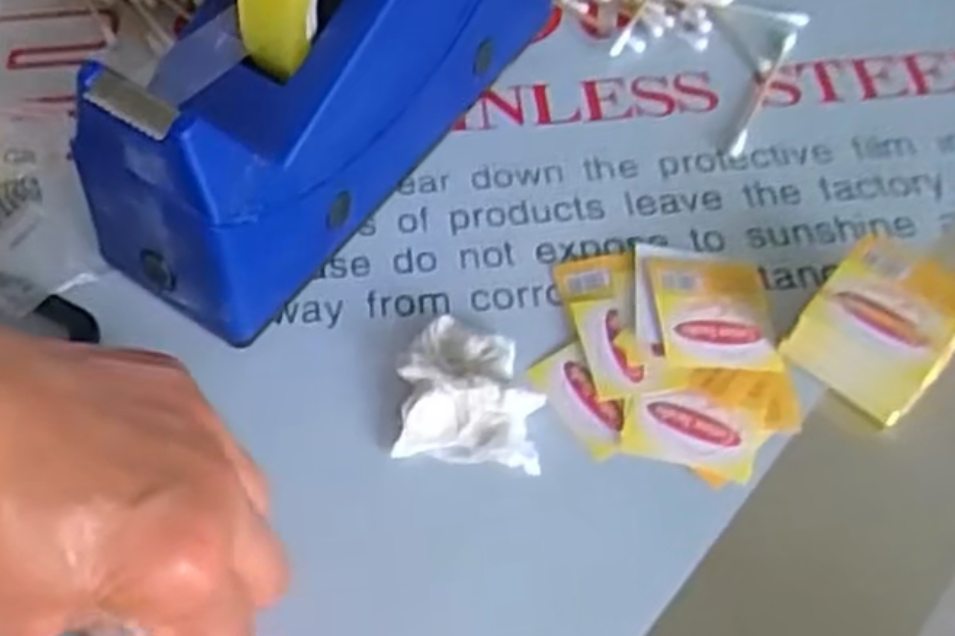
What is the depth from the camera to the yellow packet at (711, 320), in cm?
36.1
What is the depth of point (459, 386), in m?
0.34
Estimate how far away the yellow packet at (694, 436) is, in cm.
33.6
